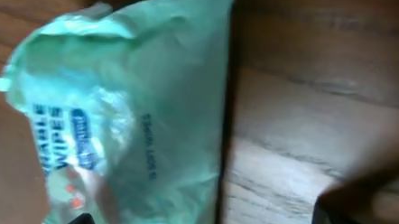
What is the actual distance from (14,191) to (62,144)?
187 millimetres

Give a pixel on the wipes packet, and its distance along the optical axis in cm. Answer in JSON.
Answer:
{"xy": [137, 118], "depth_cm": 8.5}

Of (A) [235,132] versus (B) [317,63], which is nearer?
(B) [317,63]

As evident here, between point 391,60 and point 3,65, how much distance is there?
175 millimetres

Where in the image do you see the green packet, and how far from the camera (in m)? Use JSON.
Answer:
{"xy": [137, 137], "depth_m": 0.087}

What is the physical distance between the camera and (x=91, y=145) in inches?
3.59

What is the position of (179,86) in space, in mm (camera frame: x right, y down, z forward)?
(-6, -7, 84)

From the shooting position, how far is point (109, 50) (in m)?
0.083

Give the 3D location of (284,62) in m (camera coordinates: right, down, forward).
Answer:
(0.023, -0.013, 0.080)

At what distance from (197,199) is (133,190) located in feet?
0.076

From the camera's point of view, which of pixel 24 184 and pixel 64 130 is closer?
pixel 64 130

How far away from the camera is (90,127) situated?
0.292ft

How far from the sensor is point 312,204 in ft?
0.311

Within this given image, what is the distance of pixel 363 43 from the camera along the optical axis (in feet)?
0.227

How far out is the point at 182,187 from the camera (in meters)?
0.099

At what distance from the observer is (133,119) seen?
3.36 inches

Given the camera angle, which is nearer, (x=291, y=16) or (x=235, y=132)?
(x=291, y=16)

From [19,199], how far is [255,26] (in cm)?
25.1

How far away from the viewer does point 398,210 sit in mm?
81
